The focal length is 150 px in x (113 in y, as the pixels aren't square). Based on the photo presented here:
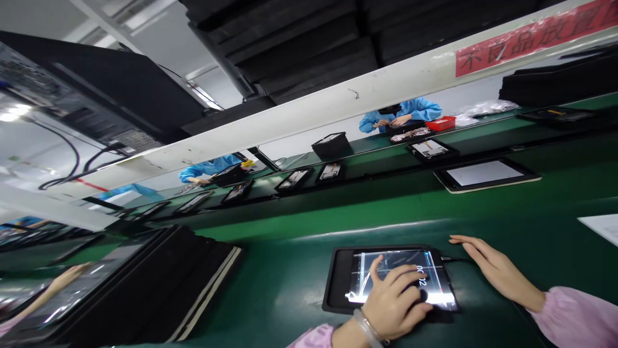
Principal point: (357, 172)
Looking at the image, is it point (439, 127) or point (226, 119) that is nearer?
point (226, 119)

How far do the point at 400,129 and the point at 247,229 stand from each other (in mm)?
1147

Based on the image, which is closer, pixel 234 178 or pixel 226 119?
pixel 226 119

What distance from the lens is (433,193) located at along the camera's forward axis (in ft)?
1.665

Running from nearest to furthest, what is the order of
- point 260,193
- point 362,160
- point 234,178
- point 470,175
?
1. point 470,175
2. point 362,160
3. point 260,193
4. point 234,178

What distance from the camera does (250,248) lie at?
0.547 metres

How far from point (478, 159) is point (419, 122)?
0.623 m

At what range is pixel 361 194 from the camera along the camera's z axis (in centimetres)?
58.8

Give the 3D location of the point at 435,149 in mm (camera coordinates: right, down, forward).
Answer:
(372, -146, 718)

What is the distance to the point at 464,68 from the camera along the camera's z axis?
161 mm

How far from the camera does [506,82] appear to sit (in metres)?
0.923

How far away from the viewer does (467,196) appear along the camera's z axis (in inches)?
18.42

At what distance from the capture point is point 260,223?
62.5 cm

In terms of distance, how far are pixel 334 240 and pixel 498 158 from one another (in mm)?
695

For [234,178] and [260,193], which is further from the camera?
[234,178]

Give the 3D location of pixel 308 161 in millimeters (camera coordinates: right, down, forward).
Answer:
(-351, -112, 1099)

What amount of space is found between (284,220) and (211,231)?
1.183 feet

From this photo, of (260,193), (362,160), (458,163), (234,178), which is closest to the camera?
(458,163)

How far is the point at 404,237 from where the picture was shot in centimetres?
39.7

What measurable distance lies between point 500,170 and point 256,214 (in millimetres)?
1001

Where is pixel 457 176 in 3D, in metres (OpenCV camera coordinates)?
(0.354, 0.017, 0.530)

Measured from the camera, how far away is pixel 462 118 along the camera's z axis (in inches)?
35.41

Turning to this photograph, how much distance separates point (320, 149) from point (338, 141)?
0.494 ft
